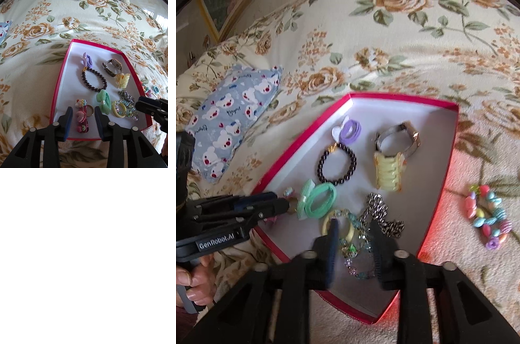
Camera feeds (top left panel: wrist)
I want to know how far the point at 50,120 is from the camera.
(1) 2.0 cm
(2) 4.4 cm
(3) 9.3 cm
(4) 19.9 cm
(3) 9.3 cm

I want to know how far the red box at 129,65 is from the camera.
(1) 5.3 cm
(2) 11.4 cm
(3) 24.5 cm
(4) 2.5 cm
(3) 24.5 cm

I want to know how far the point at 118,63 is from the camera.
(1) 22.5 cm
(2) 4.8 cm
(3) 48.4 cm
(4) 10.4 cm
(1) 22.5 cm

I want to know how far the point at 56,49 is from the camera.
(1) 7.8 cm
(2) 25.6 cm
(3) 14.1 cm
(2) 25.6 cm

I want to know how far the point at 98,67 is from the camera.
(1) 22.3 cm
(2) 63.5 cm
(3) 37.7 cm
(1) 22.3 cm

I want to know how far the point at 85,47 is from the camera.
(1) 59.2 cm
(2) 26.9 cm
(2) 26.9 cm

Distance of the point at 144,71 relative to the red box at 129,65?
(1) 11.7 cm
(2) 5.8 cm
(1) 11.7 cm

